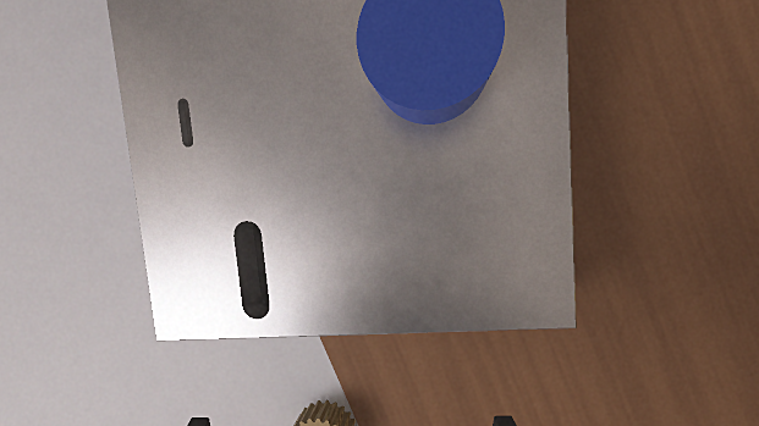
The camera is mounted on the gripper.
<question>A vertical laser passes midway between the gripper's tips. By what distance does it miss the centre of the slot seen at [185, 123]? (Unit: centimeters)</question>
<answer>11.7 cm</answer>
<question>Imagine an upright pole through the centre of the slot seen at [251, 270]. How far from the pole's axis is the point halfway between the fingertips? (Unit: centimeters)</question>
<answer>6.1 cm</answer>
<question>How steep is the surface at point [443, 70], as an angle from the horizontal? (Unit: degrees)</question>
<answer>0 degrees</answer>
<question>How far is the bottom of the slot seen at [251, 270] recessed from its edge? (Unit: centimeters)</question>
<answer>1.9 cm</answer>
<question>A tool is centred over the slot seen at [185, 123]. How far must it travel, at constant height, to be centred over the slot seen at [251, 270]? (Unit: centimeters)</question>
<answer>5.9 cm</answer>
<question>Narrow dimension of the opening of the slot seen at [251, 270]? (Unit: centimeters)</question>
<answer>1.1 cm</answer>
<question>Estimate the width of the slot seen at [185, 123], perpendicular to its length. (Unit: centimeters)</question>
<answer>0.4 cm</answer>
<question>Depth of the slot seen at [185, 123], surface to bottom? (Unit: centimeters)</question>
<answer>0.4 cm</answer>
